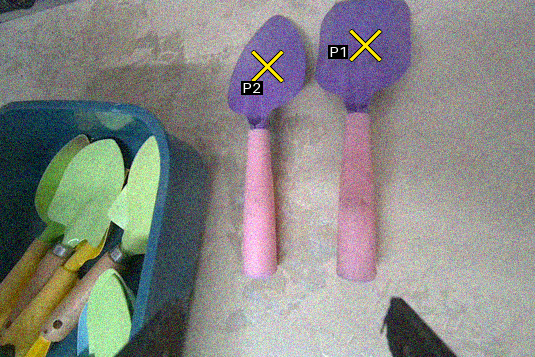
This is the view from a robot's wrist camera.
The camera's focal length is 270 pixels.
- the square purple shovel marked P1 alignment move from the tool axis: 5 cm right, 7 cm up.
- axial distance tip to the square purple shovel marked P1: 15 cm.
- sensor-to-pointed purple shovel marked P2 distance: 22 cm.
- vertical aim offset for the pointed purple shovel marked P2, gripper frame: 6 cm up.
